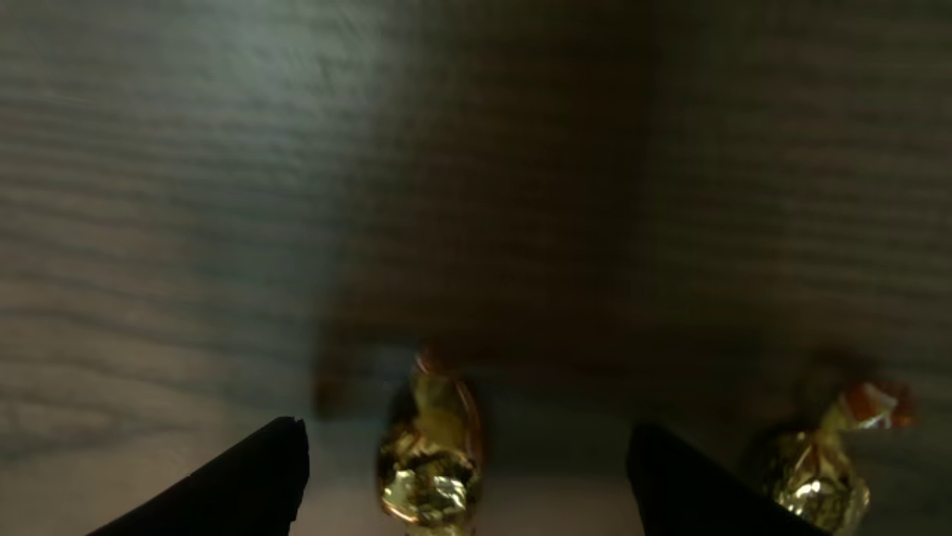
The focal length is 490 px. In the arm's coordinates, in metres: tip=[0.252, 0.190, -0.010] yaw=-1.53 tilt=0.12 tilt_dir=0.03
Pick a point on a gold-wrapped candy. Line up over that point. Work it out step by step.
Gold-wrapped candy: at (432, 445)
Going straight down, the gripper lands at: (475, 422)
Gap right in the picture ≈ -0.008 m
Gap up in the picture ≈ 0.000 m
Picture right, in the arm's axes = (cos(yaw), sin(yaw)) = (cos(-1.53), sin(-1.53)) = (0.041, -0.999)
Picture up, in the arm's axes = (-sin(yaw), cos(yaw)) = (0.999, 0.041)
Move = gap right * picture right + gap up * picture up = -0.008 * (0.041, -0.999) + 0.000 * (0.999, 0.041) = (0.000, 0.008) m
Goal = tip + move = (0.252, 0.190) + (0.000, 0.008) = (0.252, 0.198) m
Length of the move = sqrt(0.000^2 + 0.008^2) = 0.008 m
Lined up before the move (within 0.02 m)? 0.008 < 0.02, so yes
